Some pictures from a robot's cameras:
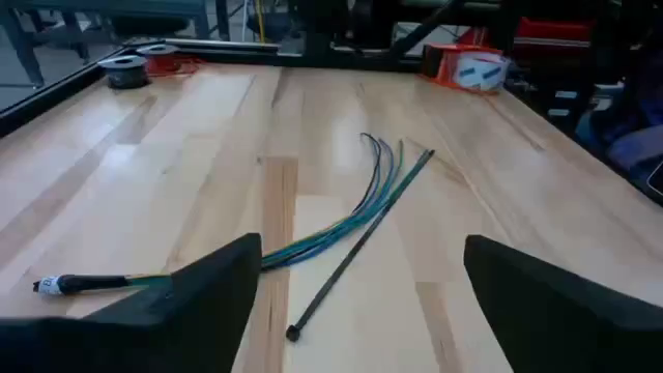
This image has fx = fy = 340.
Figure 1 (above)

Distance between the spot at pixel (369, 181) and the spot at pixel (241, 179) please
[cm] Approx. 13.0 cm.
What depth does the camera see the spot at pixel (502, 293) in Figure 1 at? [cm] Approx. 8.6 cm.
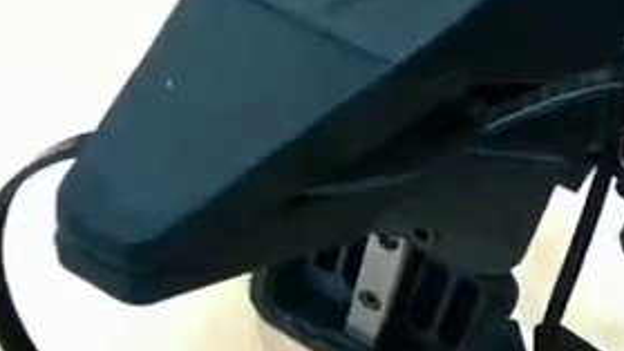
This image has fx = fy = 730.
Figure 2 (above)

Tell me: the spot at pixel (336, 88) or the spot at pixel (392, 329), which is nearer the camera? The spot at pixel (336, 88).
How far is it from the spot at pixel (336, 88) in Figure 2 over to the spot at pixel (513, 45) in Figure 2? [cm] Approx. 2.7 cm.
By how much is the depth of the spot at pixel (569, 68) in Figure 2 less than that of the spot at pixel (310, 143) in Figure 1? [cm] 29.8 cm.
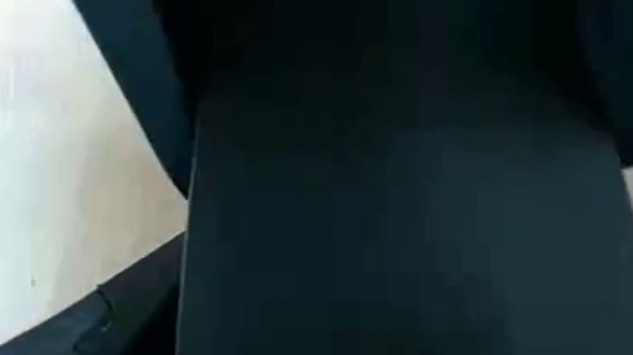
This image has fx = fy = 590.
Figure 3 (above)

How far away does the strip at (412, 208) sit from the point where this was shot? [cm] Approx. 7.1 cm.
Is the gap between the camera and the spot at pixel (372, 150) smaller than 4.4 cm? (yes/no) No.
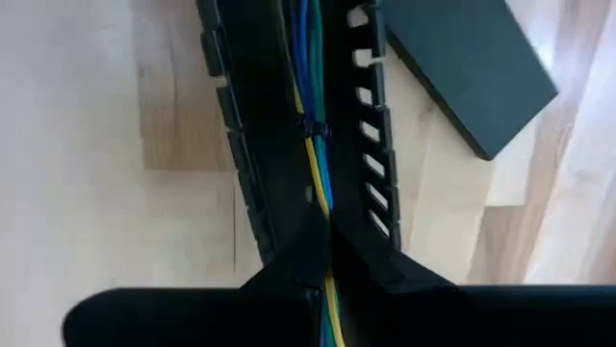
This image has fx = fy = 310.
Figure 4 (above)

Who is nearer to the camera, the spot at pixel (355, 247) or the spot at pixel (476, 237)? The spot at pixel (355, 247).
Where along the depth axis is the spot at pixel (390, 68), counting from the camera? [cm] Approx. 14.7 cm.
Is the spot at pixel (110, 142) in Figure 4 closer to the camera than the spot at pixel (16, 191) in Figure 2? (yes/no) Yes.
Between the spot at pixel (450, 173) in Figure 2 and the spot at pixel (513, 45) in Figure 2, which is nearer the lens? The spot at pixel (513, 45) in Figure 2.
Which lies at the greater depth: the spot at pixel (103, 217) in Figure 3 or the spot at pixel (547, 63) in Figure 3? The spot at pixel (103, 217) in Figure 3.
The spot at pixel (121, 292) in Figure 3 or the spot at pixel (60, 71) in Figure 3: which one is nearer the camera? The spot at pixel (121, 292) in Figure 3.
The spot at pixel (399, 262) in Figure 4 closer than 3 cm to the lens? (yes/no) No.
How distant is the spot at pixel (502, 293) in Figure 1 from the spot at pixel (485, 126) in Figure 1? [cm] Approx. 44.4 cm.
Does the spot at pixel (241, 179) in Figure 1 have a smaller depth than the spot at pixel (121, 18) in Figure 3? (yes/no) No.
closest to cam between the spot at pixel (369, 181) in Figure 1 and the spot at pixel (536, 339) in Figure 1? The spot at pixel (536, 339) in Figure 1.
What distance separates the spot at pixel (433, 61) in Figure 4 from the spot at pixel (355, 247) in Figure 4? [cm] Approx. 10.9 cm.
